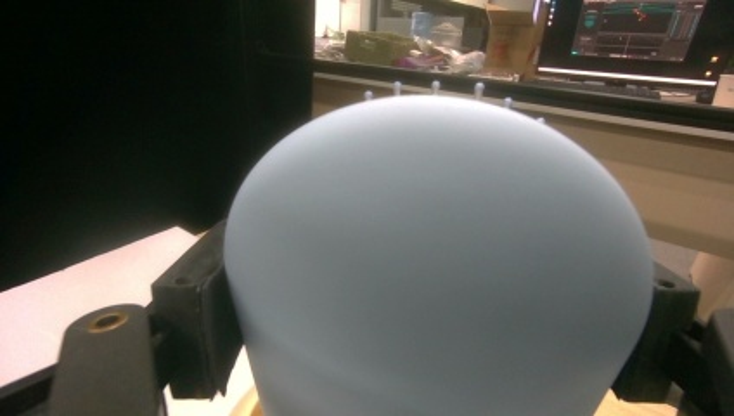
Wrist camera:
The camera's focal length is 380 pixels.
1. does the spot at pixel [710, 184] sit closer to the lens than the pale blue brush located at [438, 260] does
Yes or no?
no
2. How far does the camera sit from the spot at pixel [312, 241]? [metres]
about 0.06m
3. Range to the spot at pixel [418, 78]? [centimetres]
about 102cm
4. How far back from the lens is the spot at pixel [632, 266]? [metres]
about 0.06m
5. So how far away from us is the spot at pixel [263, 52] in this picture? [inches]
about 48in
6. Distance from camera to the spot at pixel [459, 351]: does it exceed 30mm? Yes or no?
yes
